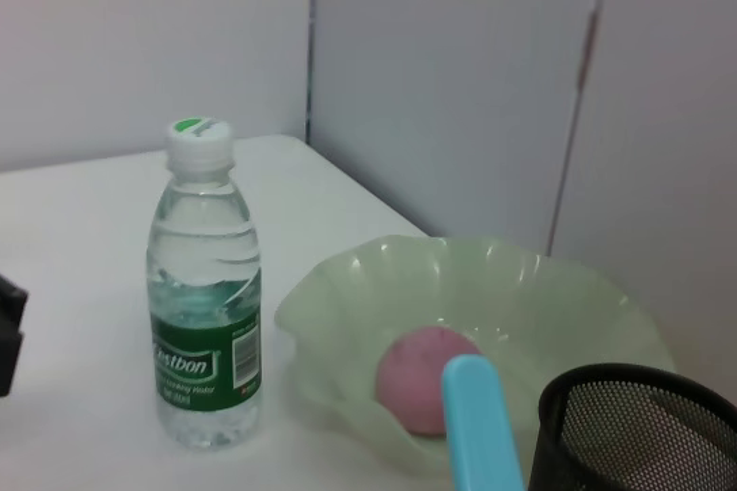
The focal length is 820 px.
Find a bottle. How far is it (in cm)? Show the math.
Pixel: (205, 293)
Endpoints: (147, 283), (261, 283)
Size in the image = 261 - 147 = 114 px
True size: about 5.8 cm
Distance from the camera = focal length * true size / size in the image = 820 * 5.8 / 114 = 41.7 cm
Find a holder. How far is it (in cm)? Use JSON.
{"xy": [635, 461], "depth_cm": 36.2}
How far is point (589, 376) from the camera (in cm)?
35.3
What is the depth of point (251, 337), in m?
0.432
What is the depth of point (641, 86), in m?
0.466
